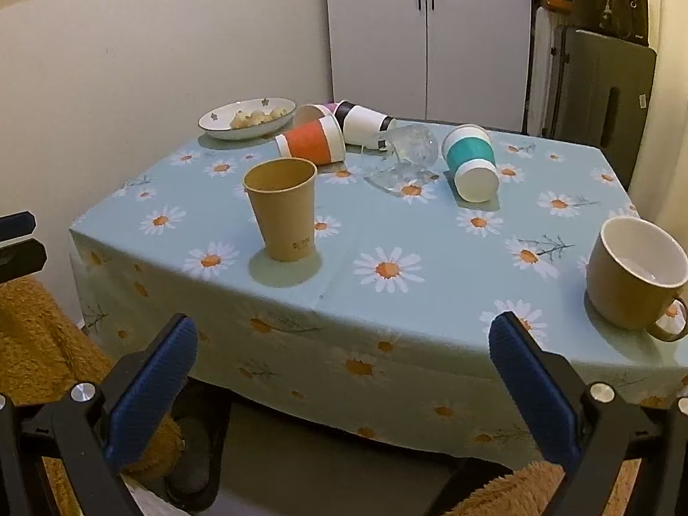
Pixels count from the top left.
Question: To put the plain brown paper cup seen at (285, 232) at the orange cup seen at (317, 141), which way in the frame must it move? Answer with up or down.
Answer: Up

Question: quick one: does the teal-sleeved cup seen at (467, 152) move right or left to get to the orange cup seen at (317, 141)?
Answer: Left

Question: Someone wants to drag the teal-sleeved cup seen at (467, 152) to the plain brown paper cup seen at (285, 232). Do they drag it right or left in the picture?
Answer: Left

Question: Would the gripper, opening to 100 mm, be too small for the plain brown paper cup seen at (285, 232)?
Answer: Nope

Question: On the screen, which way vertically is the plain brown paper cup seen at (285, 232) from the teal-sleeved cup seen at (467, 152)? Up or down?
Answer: Down

